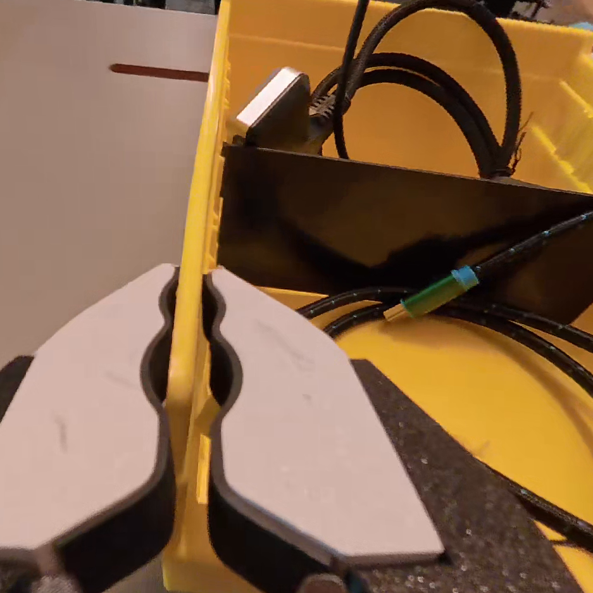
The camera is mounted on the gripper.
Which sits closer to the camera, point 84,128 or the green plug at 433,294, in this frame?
The green plug at 433,294.

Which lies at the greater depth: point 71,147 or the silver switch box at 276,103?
Point 71,147.

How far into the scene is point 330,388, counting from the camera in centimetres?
9.0 cm.

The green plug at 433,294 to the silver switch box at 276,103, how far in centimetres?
10.9 cm.

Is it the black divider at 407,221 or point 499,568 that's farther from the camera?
The black divider at 407,221.

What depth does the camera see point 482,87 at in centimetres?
33.8 cm.

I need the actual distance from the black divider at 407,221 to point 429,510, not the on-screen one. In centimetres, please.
17.9 cm.

